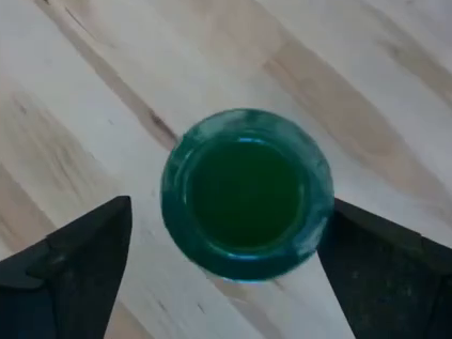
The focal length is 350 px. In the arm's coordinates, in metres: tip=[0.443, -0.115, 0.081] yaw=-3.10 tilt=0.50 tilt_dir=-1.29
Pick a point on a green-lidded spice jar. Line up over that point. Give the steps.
Green-lidded spice jar: pixel (246, 194)
Spot straight below the gripper: (223, 209)
Offset right in the image ≈ 0.006 m
Offset up in the image ≈ 0.005 m
Image right, in the arm's axes = (cos(yaw), sin(yaw)) = (cos(-3.10), sin(-3.10)) = (-0.999, -0.042)
Image up, in the arm's axes = (-sin(yaw), cos(yaw)) = (0.042, -0.999)
Move = offset right × image right + offset up × image up = 0.006 × (-0.999, -0.042) + 0.005 × (0.042, -0.999) = (-0.006, -0.005) m
Target = tip + move = (0.443, -0.115) + (-0.006, -0.005) = (0.437, -0.120) m
Length of the move = √((-0.006)² + (-0.005)²) = 0.008 m
Lined up to begin with (within 0.02 m)? 0.008 < 0.02, so yes
